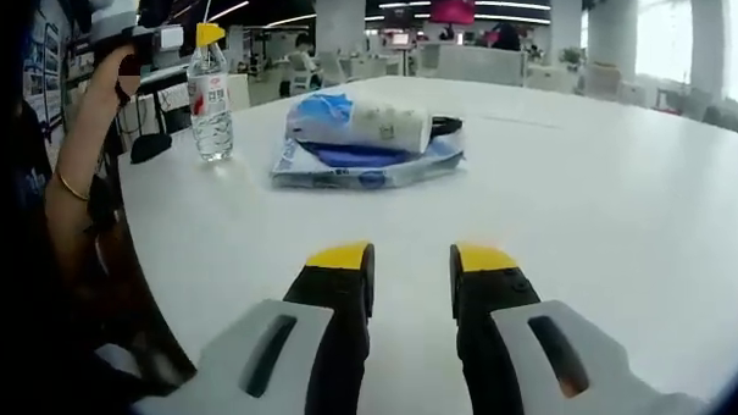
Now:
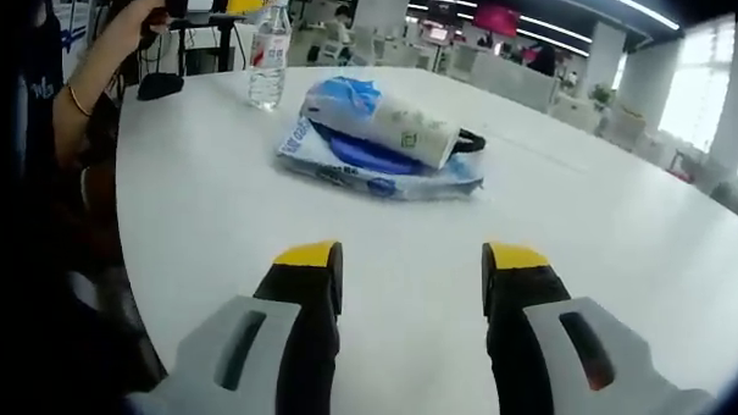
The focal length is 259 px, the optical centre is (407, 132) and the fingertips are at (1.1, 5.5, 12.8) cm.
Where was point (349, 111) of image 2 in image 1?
[329, 123]
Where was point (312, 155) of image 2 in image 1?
[305, 168]
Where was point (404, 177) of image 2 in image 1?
[391, 166]
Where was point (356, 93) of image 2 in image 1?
[332, 106]
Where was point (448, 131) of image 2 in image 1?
[420, 116]
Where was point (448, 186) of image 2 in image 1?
[432, 164]
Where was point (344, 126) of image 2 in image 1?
[328, 137]
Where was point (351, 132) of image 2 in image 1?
[335, 141]
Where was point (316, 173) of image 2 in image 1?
[312, 183]
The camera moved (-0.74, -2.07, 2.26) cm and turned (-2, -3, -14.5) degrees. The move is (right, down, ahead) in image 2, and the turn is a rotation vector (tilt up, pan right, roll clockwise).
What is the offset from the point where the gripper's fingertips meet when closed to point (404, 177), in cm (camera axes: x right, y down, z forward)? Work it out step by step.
Match in image 1: (391, 166)
Lens distortion: small
With the camera's turn undone = (391, 166) rotated by (2, 3, 14.5) degrees = (398, 154)
Parallax in y = 154 − 177 = -23 px
Pixels from centre = 154 − 132 = 22 px
Depth = (focal length × move down − pixels from centre × move ahead) ÷ parallax = (259 × (-2.07) − 22 × 2.26) ÷ (-23) = (-536.13 − 49.72) ÷ (-23) = -585.85 ÷ (-23) = 25.5 cm
Right of the camera = (x − centre x) × depth ÷ focal length = (404 − 407) × 25.5 ÷ 259 = -0.3 cm
Down from the camera = (y − centre y) × depth ÷ focal length = (177 − 132) × 25.5 ÷ 259 = 4.4 cm
Offset = (right, down, depth) − fingertips = (-0.3, 4.4, 25.5) − (1.1, 5.5, 12.8) = (-1.4, -1.1, 12.7) cm
Is that point where the fingertips would close? no
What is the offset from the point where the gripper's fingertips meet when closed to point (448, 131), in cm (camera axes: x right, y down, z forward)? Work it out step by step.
Match in image 1: (420, 116)
Lens distortion: small
With the camera's turn undone = (420, 116) rotated by (2, 3, 14.5) degrees = (438, 112)
Parallax in y = 112 − 131 = -19 px
Pixels from centre = 112 − 132 = -20 px
Depth = (focal length × move down − pixels from centre × move ahead) ÷ parallax = (259 × (-2.07) − (-20) × 2.26) ÷ (-19) = (-536.13 − (-45.2)) ÷ (-19) = -490.93 ÷ (-19) = 25.8 cm
Right of the camera = (x − centre x) × depth ÷ focal length = (448 − 407) × 25.8 ÷ 259 = 4.1 cm
Down from the camera = (y − centre y) × depth ÷ focal length = (131 − 132) × 25.8 ÷ 259 = -0.1 cm
Offset = (right, down, depth) − fingertips = (4.1, -0.1, 25.8) − (1.1, 5.5, 12.8) = (3.0, -5.6, 13.0) cm
Is that point where the fingertips would close? no
